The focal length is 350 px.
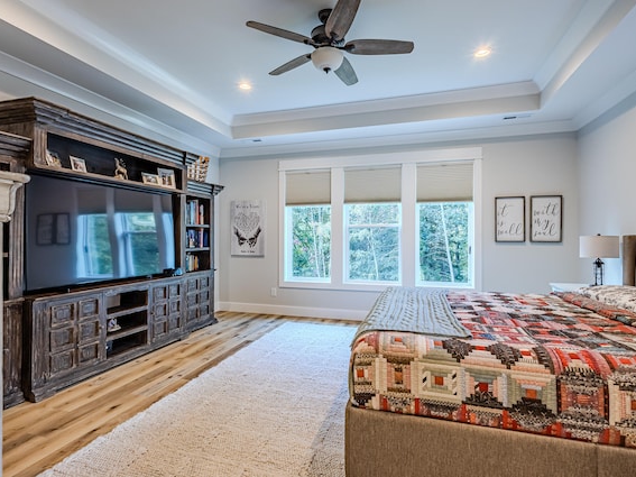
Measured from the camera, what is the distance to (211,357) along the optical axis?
135 inches

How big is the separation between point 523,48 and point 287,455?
11.8 feet

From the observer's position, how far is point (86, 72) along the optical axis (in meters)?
2.89

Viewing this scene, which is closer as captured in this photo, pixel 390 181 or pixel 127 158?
pixel 127 158

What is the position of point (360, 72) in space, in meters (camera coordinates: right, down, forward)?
(0.42, -1.64, 3.49)

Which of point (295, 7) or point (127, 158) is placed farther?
point (127, 158)

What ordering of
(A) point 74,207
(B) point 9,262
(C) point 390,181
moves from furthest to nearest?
(C) point 390,181, (A) point 74,207, (B) point 9,262

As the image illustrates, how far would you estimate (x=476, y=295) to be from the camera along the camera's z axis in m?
2.84

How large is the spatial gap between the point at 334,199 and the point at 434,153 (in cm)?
148

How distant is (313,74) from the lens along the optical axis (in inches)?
138

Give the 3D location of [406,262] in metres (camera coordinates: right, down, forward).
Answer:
(1.21, 0.32, 4.83)

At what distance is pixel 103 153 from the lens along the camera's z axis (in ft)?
11.5

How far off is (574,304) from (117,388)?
11.5 ft

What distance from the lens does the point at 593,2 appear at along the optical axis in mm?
2427

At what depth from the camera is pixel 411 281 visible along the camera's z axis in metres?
4.81

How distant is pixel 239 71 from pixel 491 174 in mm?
3285

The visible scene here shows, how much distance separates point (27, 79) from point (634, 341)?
174 inches

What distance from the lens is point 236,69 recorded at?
344 centimetres

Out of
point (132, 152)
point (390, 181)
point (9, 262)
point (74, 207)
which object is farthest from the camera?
point (390, 181)

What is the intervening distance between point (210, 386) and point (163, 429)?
62cm

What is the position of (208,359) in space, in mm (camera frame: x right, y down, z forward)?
(-1062, 1168, 3370)

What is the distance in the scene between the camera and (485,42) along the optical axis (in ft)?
9.77
